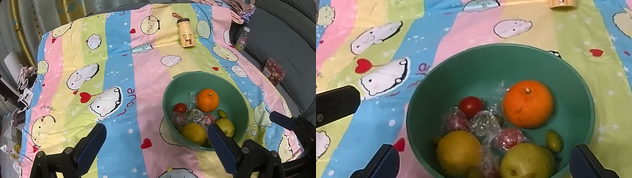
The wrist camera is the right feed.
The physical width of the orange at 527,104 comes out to 6.7 cm.
